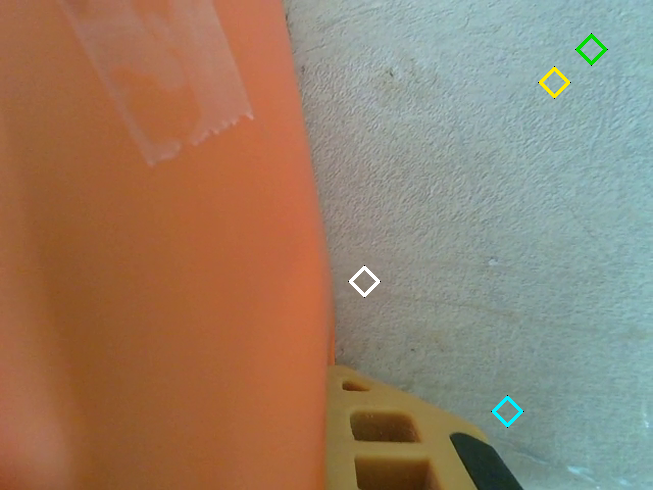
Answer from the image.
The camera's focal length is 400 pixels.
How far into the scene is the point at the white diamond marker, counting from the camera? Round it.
Looks like 9 centimetres.
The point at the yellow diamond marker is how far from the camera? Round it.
8 centimetres.
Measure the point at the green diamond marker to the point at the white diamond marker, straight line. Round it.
~6 centimetres
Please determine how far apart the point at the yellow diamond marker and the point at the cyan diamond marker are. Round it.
Just about 7 centimetres.
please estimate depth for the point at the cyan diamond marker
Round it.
About 9 centimetres from the camera.
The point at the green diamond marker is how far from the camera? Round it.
I'd say 7 centimetres.
